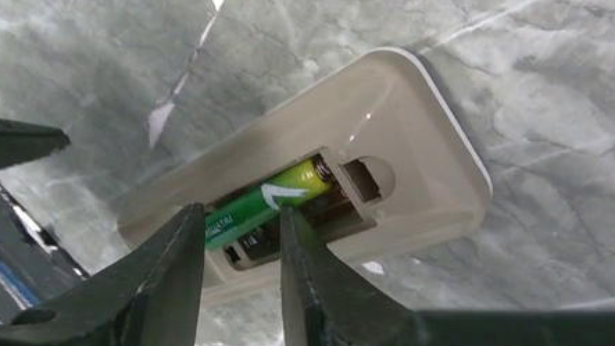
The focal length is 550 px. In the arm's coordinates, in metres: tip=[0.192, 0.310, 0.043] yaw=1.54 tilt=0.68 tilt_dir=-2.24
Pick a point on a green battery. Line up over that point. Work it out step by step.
Green battery: at (303, 181)
Spot straight below the gripper: (247, 213)
Offset right in the picture ≈ 0.015 m
Offset up in the picture ≈ 0.013 m
Picture right, in the arm's axes = (cos(yaw), sin(yaw)) = (cos(1.54), sin(1.54)) = (0.031, 1.000)
Picture up, in the arm's axes = (-sin(yaw), cos(yaw)) = (-1.000, 0.031)
Move = offset right × picture right + offset up × picture up = 0.015 × (0.031, 1.000) + 0.013 × (-1.000, 0.031) = (-0.013, 0.015) m
Target = tip + move = (0.192, 0.310) + (-0.013, 0.015) = (0.179, 0.325) m
Length of the move = √((-0.013)² + 0.015²) = 0.01985 m
Lined up before moving (within 0.02 m)? 0.01985 < 0.02, so yes
